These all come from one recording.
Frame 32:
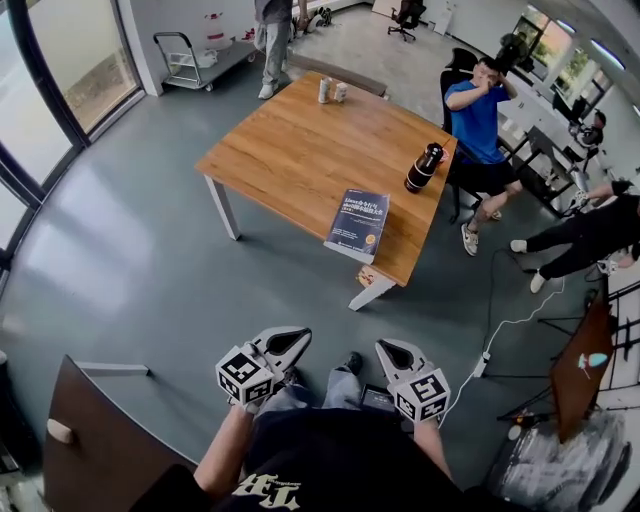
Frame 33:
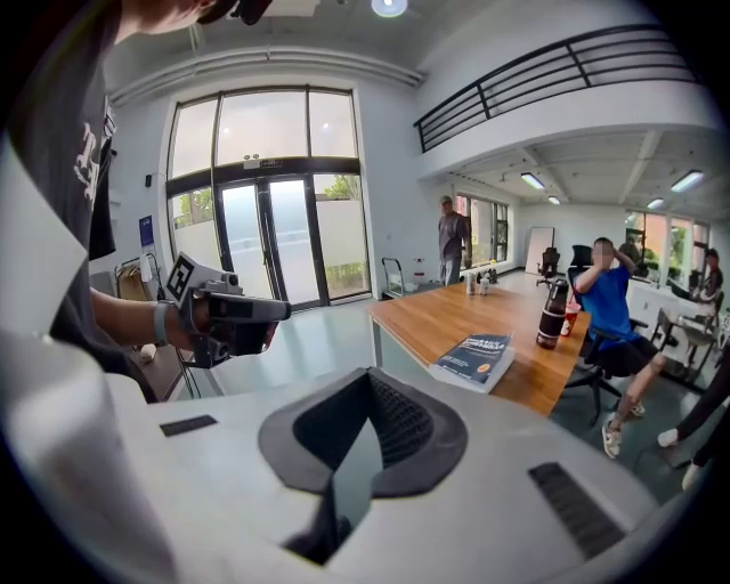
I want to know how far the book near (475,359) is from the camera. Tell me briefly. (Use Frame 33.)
0.43 m from the camera.
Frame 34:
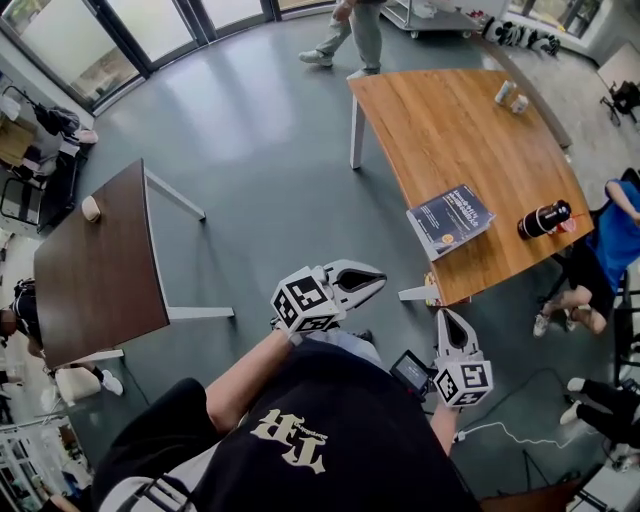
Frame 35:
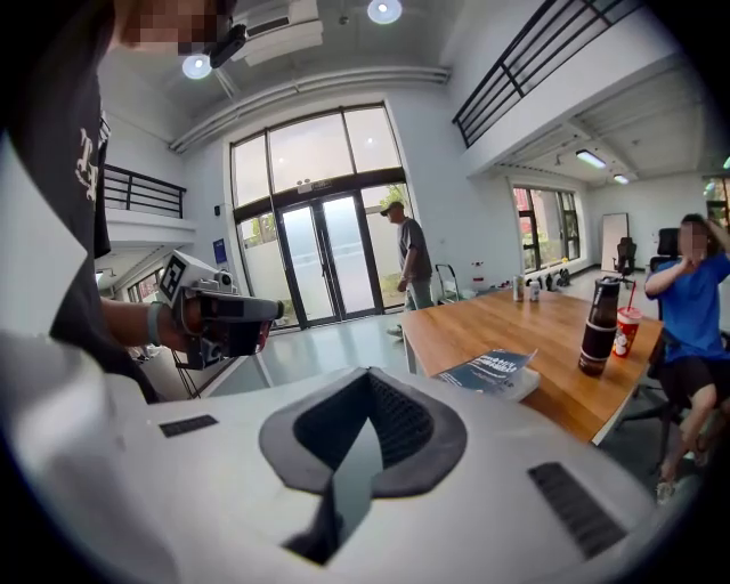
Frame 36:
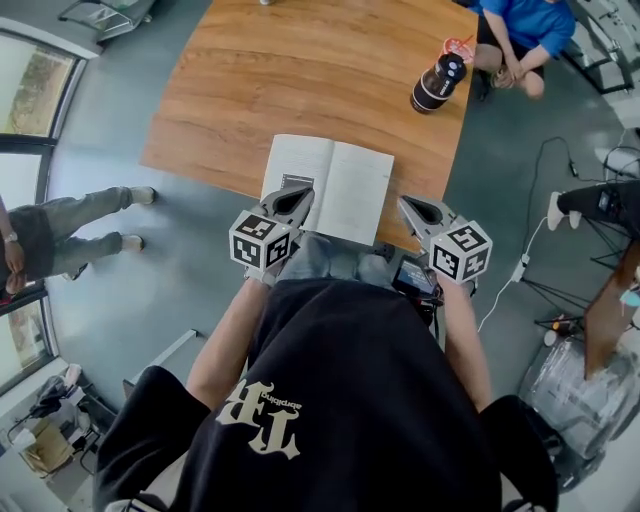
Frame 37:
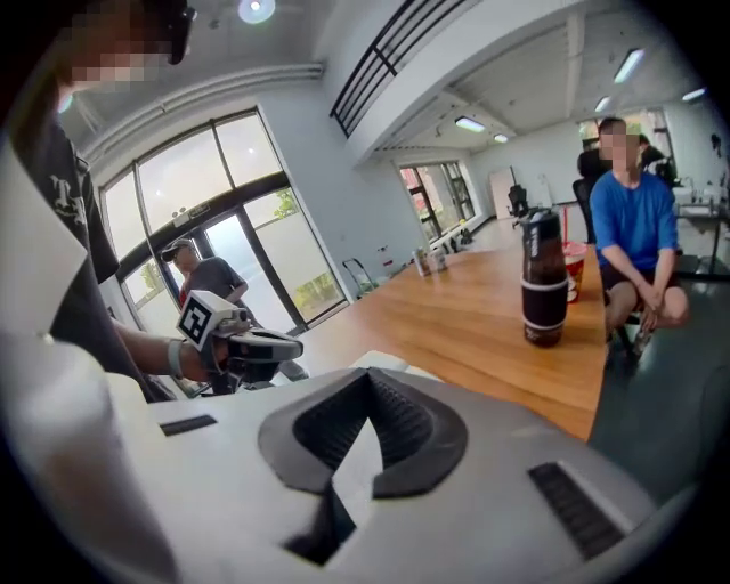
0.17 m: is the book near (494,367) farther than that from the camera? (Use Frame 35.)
yes
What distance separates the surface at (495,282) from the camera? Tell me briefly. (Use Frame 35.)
I'd estimate 3.03 m.
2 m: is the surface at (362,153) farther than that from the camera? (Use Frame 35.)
yes
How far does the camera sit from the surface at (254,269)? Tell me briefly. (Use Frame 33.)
2.66 m or so.
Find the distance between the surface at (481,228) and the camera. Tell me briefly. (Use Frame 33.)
It's 4.69 m away.
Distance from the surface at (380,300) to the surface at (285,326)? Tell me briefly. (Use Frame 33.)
Around 1.82 m, point to point.
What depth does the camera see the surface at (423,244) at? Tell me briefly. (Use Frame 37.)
It's roughly 3.89 m from the lens.
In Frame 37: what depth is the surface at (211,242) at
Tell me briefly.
2.18 m from the camera.
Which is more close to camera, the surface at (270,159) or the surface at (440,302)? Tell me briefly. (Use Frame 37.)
The surface at (440,302) is closer to the camera.
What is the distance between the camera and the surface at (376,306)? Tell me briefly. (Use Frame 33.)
Roughly 1.09 m from the viewpoint.
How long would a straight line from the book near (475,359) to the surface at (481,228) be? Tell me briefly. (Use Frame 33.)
Around 5.70 m, point to point.
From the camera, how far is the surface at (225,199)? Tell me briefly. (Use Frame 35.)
I'd estimate 2.63 m.
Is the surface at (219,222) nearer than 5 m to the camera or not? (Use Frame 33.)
yes
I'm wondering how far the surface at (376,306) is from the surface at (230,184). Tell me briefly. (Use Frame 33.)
Estimated: 3.16 m.
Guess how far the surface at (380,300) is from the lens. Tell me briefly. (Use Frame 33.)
Depth: 3.42 m.
